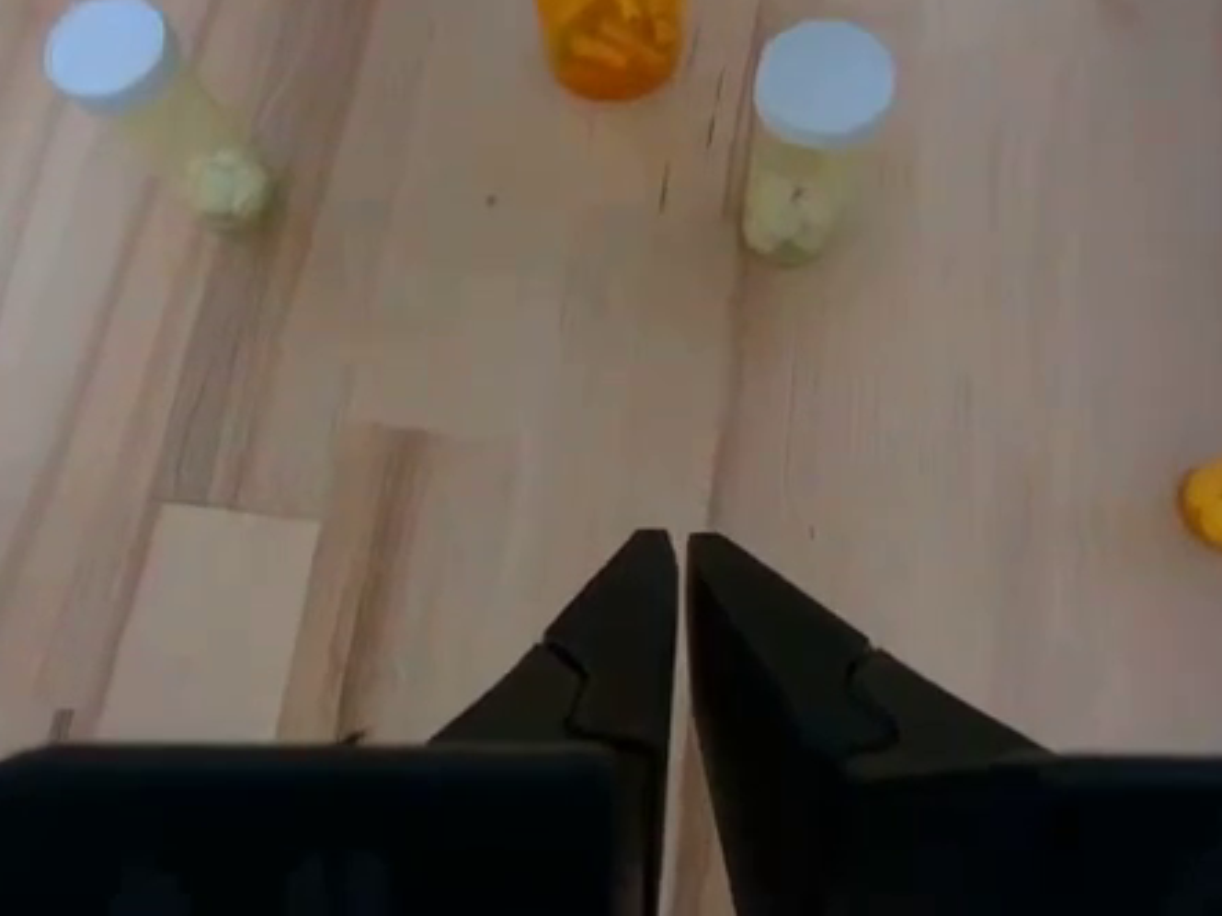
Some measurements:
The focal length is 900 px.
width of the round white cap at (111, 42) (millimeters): 26
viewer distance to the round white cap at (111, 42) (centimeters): 18.6
